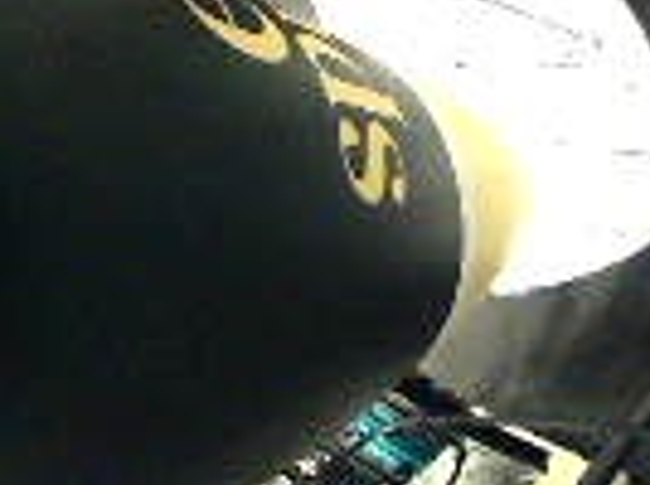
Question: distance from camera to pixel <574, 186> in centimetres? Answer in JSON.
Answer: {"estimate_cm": 23.3}

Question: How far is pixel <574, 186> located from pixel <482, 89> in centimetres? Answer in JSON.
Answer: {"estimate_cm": 9.8}

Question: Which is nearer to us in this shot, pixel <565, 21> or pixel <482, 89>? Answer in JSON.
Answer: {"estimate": "pixel <565, 21>"}

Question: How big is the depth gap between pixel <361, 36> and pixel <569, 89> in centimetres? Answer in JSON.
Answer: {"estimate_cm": 8.9}

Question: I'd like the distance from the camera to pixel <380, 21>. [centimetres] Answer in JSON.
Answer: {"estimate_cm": 28.8}

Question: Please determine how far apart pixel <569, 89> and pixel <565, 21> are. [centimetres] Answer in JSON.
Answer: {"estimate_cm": 4.7}

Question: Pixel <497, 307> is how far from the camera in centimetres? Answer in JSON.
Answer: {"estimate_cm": 32.6}

